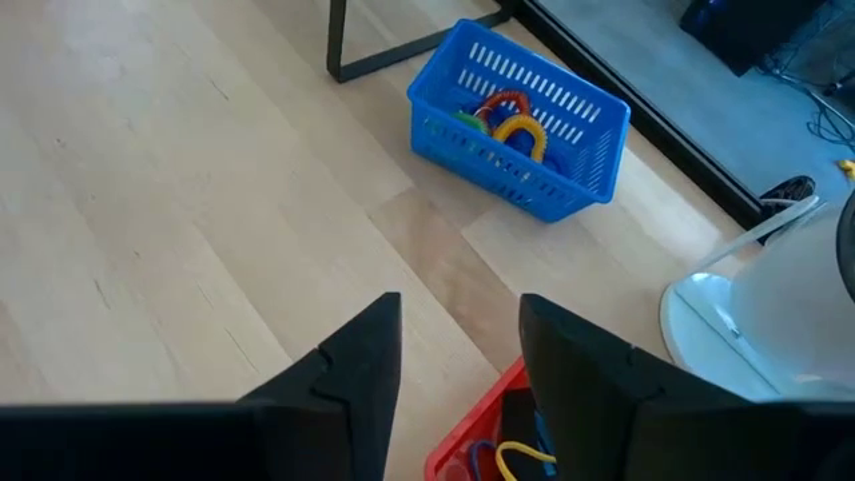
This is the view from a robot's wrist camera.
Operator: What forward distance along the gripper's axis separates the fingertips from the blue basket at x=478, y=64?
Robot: ~292 millimetres.
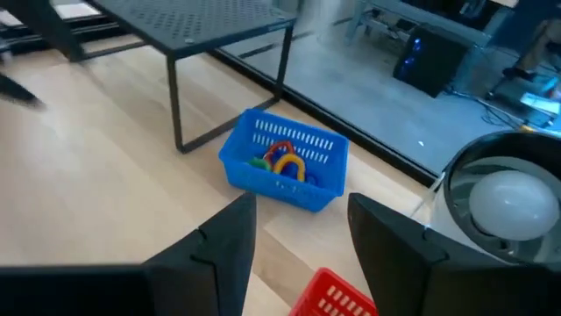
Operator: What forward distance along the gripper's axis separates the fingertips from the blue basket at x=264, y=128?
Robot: ~313 millimetres.
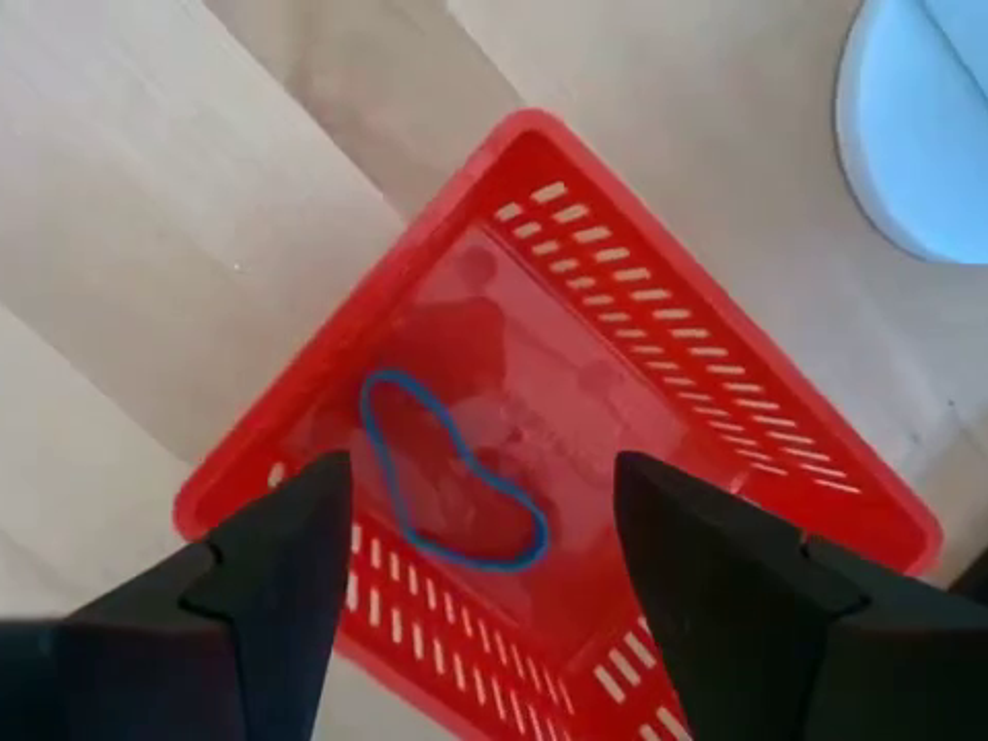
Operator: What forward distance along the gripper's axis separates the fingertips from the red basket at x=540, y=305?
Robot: ~94 millimetres.
